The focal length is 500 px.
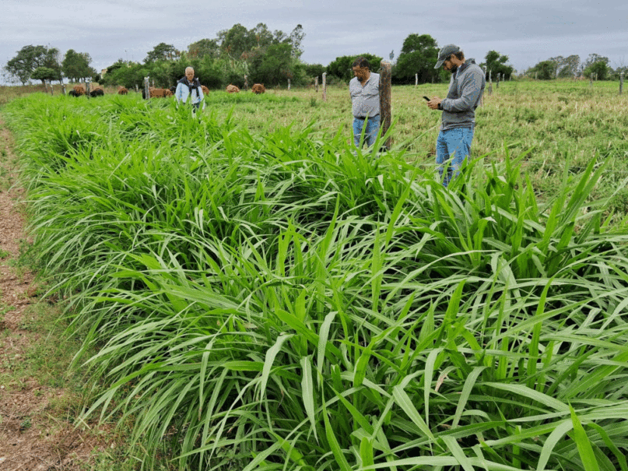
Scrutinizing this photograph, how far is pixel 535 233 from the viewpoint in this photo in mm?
2456

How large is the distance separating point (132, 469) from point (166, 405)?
32 centimetres

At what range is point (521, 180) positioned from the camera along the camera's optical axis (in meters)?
2.73

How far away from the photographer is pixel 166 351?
2.16m

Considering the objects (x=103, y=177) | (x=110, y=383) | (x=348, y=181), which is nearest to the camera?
(x=110, y=383)

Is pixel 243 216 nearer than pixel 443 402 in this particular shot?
No

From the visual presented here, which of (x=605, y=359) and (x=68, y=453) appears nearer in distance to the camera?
(x=605, y=359)

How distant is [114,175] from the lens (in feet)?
12.0

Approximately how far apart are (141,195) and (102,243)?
62 cm

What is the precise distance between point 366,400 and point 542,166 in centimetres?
543

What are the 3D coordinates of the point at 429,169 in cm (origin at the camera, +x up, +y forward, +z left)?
(37, 283, -64)

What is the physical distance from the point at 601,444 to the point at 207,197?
2481 mm

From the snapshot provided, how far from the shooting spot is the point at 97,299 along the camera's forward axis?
2.22 meters

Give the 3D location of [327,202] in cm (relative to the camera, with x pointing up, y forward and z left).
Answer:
(20, 306, -8)

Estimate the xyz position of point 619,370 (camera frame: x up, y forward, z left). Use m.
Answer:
(-0.43, 1.65, -0.97)

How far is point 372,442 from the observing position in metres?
1.30

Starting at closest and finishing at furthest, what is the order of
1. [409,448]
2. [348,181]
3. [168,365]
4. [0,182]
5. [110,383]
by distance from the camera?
[409,448] → [168,365] → [110,383] → [348,181] → [0,182]

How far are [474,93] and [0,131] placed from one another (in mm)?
14172

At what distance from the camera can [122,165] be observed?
3.69m

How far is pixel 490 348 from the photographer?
5.38 feet

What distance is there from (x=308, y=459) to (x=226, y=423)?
1.67 feet

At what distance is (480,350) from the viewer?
1488 mm
